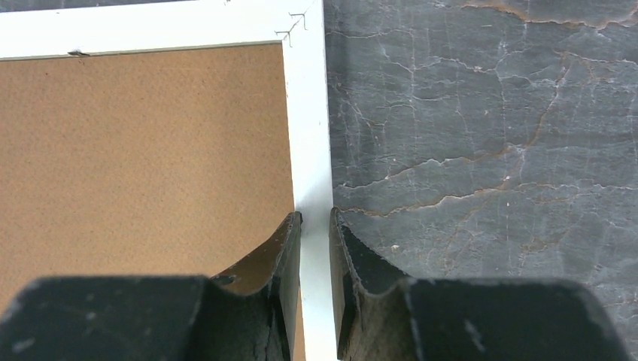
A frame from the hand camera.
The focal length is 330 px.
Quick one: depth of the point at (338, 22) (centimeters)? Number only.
15.6
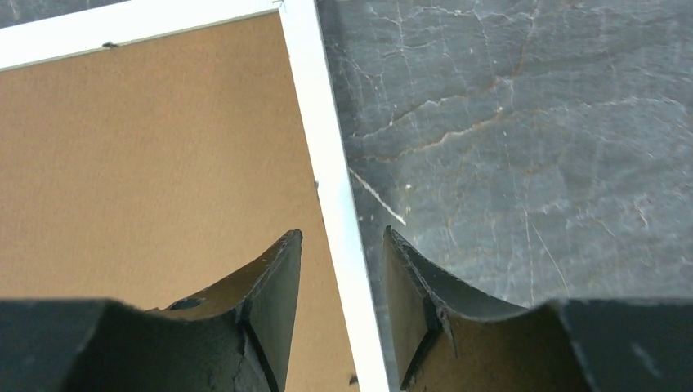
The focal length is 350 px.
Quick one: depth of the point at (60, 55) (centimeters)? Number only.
18.5
